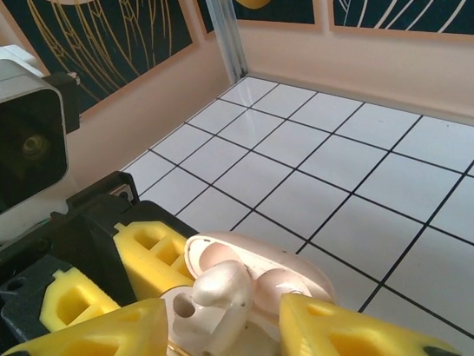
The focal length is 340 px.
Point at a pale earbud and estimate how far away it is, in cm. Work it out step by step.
Location: (225, 286)
Opposite edges: (217, 265), (233, 343)
Apparent span = sqrt((233 - 217)^2 + (343 - 265)^2) = 80 px
Real span ≈ 2.4 cm
Depth = focal length * real span / apparent span = 340 * 2.4 / 80 = 10.2 cm
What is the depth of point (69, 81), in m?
0.12
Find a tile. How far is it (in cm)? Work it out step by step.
Location: (410, 186)
Opposite edges: (375, 170), (442, 198)
Apparent span = sqrt((442 - 375)^2 + (198 - 170)^2) = 73 px
Real span ≈ 9.1 cm
Depth = focal length * real span / apparent span = 340 * 9.1 / 73 = 42.4 cm
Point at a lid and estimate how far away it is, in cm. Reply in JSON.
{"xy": [279, 273], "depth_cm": 10.1}
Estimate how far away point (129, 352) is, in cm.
6.4
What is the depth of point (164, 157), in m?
0.68
